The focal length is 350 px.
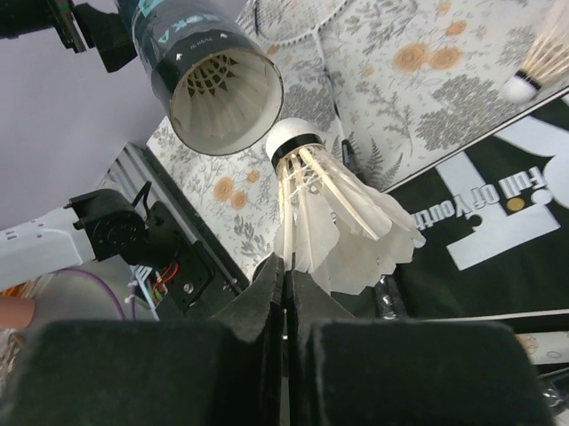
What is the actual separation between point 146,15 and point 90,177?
60.6cm

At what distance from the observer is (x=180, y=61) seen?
0.17 meters

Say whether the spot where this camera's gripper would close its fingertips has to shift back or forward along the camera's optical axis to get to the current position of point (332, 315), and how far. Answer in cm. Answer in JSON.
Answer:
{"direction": "back", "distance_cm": 6.9}

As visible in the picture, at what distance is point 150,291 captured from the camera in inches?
21.26

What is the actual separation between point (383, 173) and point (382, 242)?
25.6 cm

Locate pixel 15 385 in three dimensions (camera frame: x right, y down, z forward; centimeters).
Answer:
(-2.4, 1.5, 3.0)

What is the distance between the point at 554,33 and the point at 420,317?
10.59 inches

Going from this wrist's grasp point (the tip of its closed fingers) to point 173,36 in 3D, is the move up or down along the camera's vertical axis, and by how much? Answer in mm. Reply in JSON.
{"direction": "up", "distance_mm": 115}

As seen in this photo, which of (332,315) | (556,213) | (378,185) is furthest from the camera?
(378,185)

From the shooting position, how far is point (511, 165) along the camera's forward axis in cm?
30.5

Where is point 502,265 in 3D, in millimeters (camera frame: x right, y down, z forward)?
(179, 41, 288)

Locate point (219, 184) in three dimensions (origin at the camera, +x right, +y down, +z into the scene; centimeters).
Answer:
(-10.4, -5.0, 52.8)

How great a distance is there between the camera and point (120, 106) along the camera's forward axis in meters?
0.67

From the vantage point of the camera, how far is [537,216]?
283mm

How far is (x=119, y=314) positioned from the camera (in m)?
0.56

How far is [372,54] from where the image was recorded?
44.4cm

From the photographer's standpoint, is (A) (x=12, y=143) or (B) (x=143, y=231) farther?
(A) (x=12, y=143)

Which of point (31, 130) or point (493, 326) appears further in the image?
point (31, 130)

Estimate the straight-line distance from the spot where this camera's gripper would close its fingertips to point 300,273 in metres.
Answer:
0.04

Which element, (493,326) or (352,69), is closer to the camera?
(493,326)

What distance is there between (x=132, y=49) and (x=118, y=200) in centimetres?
20.2

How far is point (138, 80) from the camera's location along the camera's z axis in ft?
2.16

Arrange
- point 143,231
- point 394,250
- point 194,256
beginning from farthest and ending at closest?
point 194,256, point 143,231, point 394,250

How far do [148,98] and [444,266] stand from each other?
631mm

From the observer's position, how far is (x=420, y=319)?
311mm

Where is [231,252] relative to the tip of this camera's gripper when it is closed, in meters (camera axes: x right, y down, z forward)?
(-0.075, 0.029, 0.324)

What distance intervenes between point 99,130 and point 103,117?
27 mm
